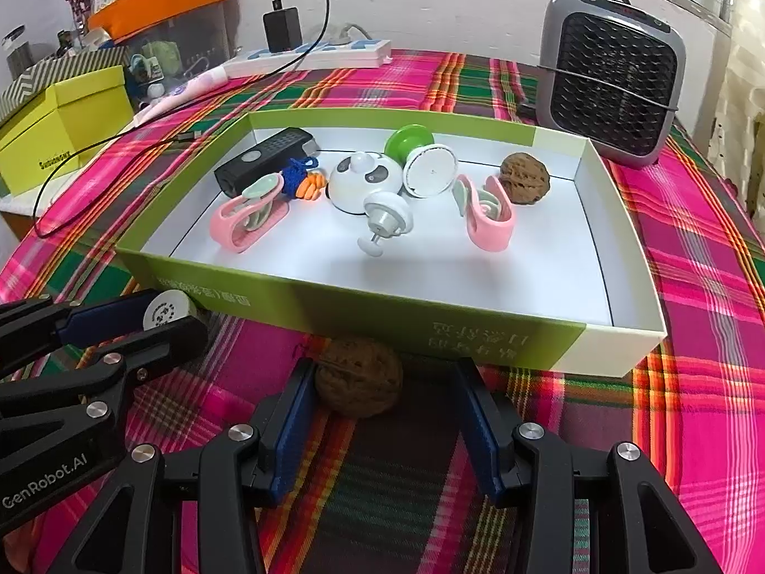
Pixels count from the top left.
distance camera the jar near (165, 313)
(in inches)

Around 5.0 in.

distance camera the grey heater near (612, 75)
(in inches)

Around 6.7 in.

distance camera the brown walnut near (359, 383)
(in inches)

Around 4.2 in.

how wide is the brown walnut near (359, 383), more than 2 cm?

Yep.

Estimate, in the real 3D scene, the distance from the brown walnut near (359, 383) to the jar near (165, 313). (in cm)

Around 9.2 cm.

